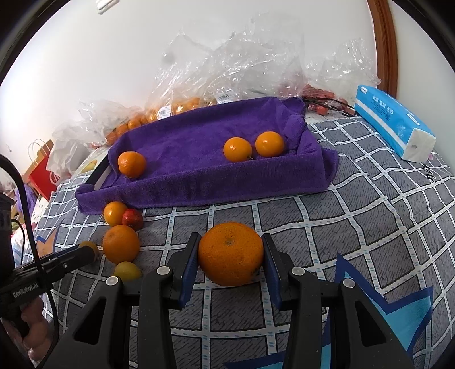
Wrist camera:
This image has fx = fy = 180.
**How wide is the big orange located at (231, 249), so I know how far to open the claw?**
3.8 centimetres

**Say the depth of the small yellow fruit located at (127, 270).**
12.0 centimetres

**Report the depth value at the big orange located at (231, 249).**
9.4 centimetres

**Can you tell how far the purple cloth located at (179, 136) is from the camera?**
30.8 centimetres

